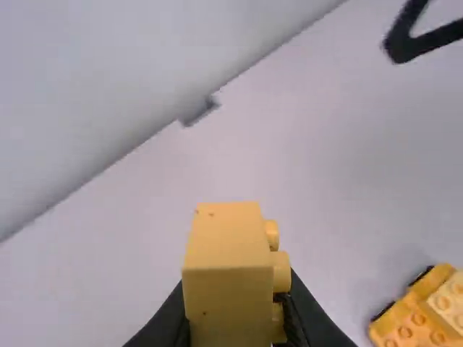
the yellow block at pixel (228, 268) vertical displacement from TCP boresight, wrist camera (centimeters; count down as positive)	-3
measured depth of the yellow block at pixel (228, 268) (centimeters)	6
